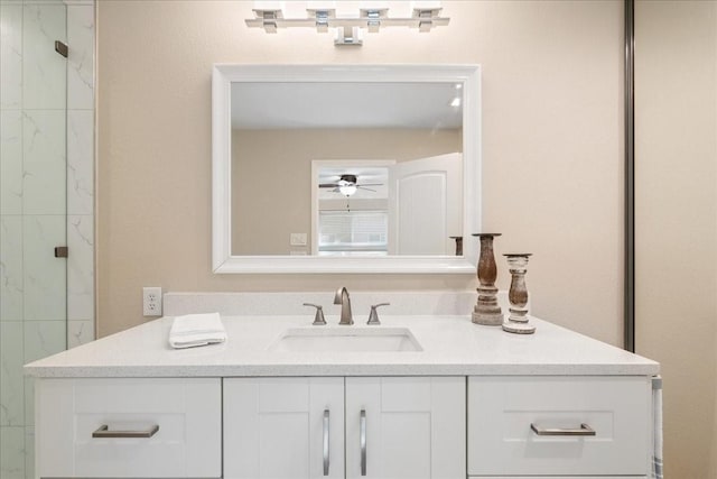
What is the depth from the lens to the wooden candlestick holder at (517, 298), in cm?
125.2
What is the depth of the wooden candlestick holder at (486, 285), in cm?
135.2
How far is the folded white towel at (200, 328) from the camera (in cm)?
108.6
